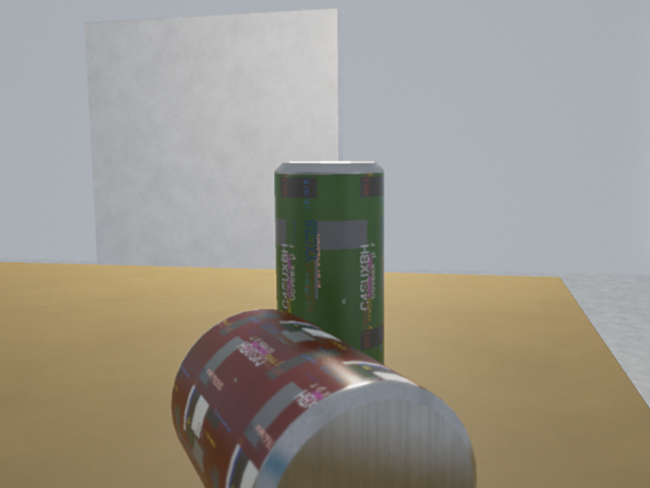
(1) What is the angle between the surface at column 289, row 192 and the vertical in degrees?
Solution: 0
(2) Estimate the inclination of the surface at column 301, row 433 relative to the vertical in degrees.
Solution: 33
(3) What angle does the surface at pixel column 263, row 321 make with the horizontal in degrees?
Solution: 6
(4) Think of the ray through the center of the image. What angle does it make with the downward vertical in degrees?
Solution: 83
